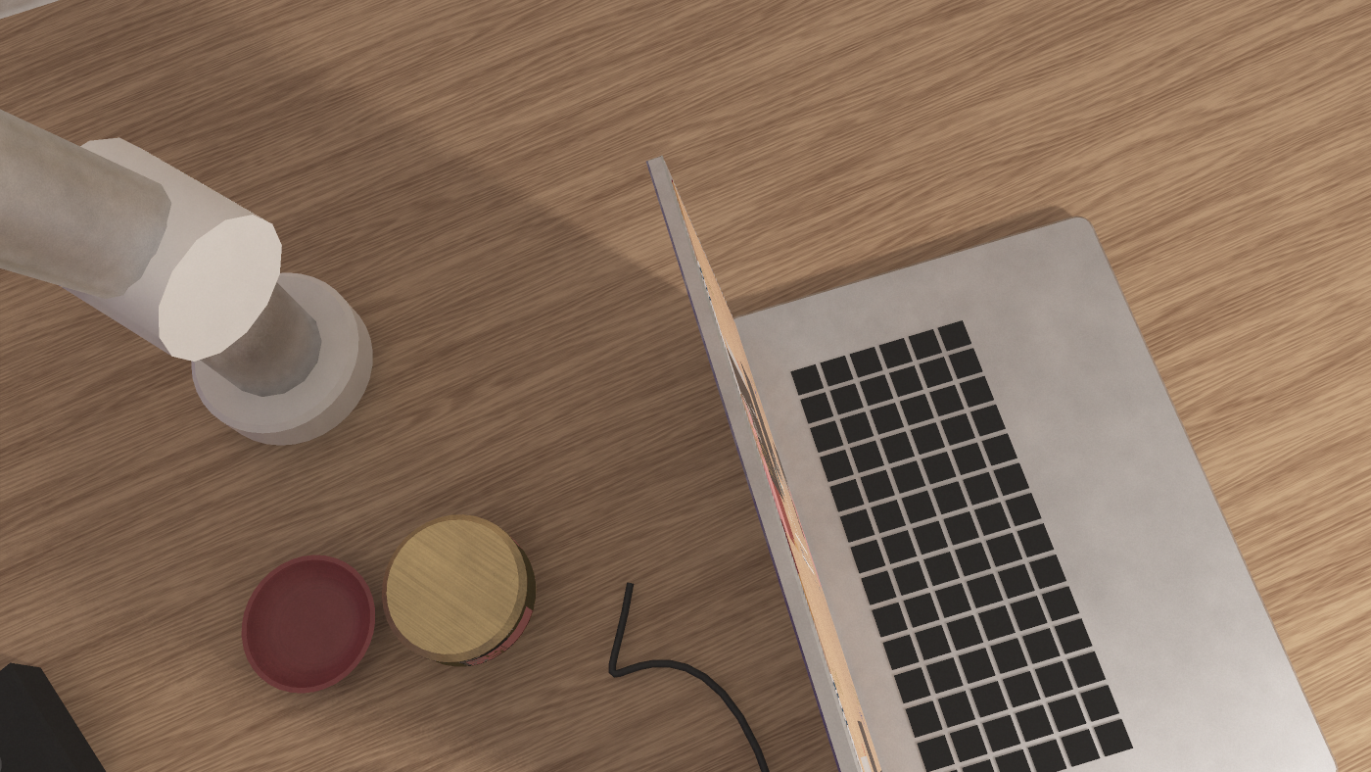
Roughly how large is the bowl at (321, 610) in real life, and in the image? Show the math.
True size ≈ 8.0 cm
Endpoints: (258, 674), (359, 573)
Size in the image = √((359 - 258)² + (674 - 573)²) = 143 px
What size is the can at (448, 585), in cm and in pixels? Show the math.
True size ≈ 8.8 cm
Endpoints: (388, 563), (530, 616)
Size in the image = √((530 - 388)² + (616 - 563)²) = 152 px
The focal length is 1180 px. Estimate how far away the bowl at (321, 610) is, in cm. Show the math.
Depth = focal length · true size / size in the image = 1180 · 8.0 / 143 = 66.0 cm
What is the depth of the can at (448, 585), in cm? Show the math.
Depth = focal length · true size / size in the image = 1180 · 8.8 / 152 = 68.3 cm
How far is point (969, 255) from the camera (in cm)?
74.0
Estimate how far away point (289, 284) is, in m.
0.743
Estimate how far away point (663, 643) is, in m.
0.689
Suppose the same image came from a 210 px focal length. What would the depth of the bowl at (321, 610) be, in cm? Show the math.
Depth = focal length · true size / size in the image = 210 · 8.0 / 143 = 11.7 cm
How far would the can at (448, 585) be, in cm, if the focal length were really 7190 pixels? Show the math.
Depth = focal length · true size / size in the image = 7190 · 8.8 / 152 = 416.3 cm
